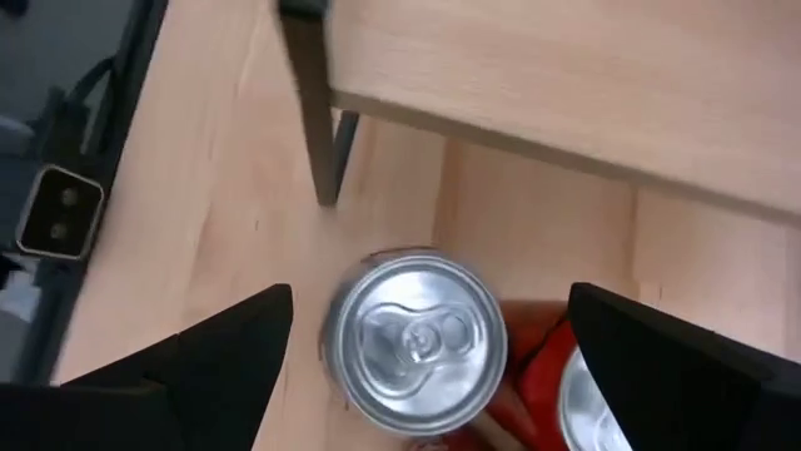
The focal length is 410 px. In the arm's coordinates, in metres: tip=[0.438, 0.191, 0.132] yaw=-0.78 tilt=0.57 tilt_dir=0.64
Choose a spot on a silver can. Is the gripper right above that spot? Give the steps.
Silver can: at (416, 330)
Going straight down, the gripper lands at: (423, 297)
Error right in the image: about -0.003 m
Error up in the image: about -0.010 m
Image right, in the arm's axes = (cos(yaw), sin(yaw)) = (cos(-0.78), sin(-0.78)) = (0.711, -0.703)
Image up, in the arm's axes = (-sin(yaw), cos(yaw)) = (0.703, 0.711)
Move = error right * image right + error up * image up = -0.003 * (0.711, -0.703) + (-0.010) * (0.703, 0.711) = (-0.009, -0.005) m
Target = tip + move = (0.438, 0.191) + (-0.009, -0.005) = (0.429, 0.186) m
Distance to move = sqrt((-0.009)^2 + (-0.005)^2) = 0.010 m
Lined up (within 0.02 m)? 0.010 < 0.02, so yes
